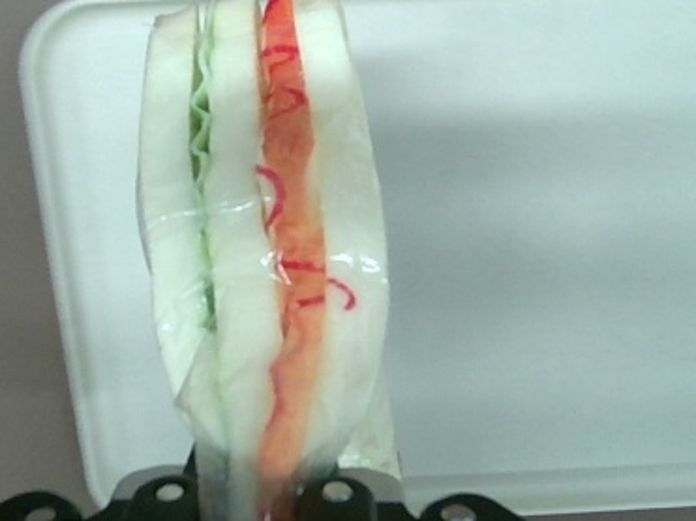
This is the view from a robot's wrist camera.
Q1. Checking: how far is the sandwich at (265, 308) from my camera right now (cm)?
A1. 13.4 cm

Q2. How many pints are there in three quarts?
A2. There are six pints in three quarts.

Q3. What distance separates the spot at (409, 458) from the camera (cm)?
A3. 38.1 cm

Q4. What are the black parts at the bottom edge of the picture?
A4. They look like the jaws of the gripper.

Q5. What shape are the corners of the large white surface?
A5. The corners of the white surface are rounded.

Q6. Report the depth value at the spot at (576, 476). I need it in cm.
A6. 38.9 cm

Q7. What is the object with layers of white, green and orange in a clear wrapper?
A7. A wrapped sandwich

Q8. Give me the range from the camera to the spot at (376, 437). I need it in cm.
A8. 13.9 cm

